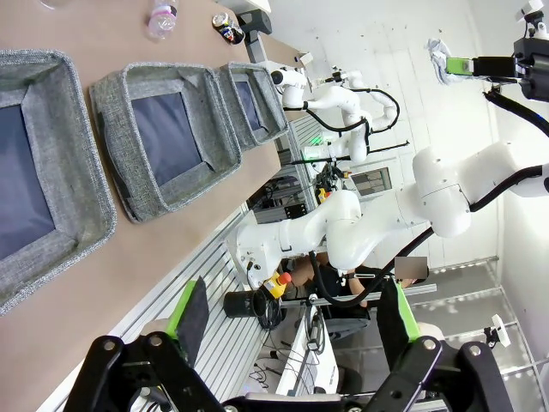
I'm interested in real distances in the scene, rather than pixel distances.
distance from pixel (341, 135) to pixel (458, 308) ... 2.80 meters
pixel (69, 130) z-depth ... 0.29 meters
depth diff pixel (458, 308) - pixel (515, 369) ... 1.07 meters
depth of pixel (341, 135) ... 2.00 meters
